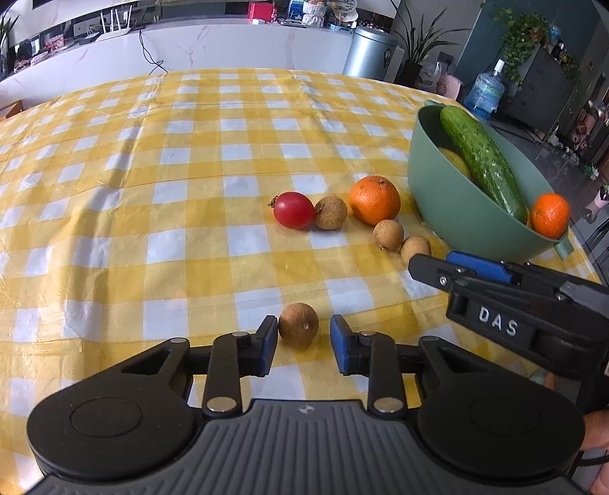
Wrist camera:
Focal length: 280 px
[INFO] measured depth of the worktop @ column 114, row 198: 20.5 cm
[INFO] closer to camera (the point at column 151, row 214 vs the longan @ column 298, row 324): the longan @ column 298, row 324
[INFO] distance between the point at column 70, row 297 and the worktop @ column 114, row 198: 9.9 cm
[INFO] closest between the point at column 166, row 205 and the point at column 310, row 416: the point at column 310, row 416
